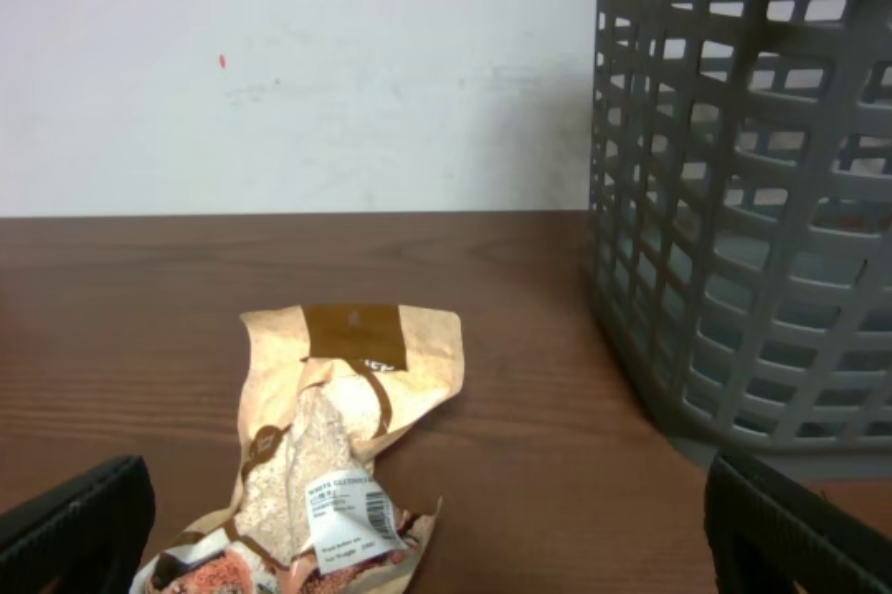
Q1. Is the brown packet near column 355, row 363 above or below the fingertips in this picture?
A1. above

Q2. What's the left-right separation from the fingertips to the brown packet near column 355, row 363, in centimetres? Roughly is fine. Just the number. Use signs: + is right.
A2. -3

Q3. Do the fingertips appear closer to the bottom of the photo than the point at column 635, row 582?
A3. no

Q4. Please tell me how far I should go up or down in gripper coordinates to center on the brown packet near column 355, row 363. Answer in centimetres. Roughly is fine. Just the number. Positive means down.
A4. 11

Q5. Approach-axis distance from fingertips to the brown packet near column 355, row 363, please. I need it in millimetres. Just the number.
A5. 212

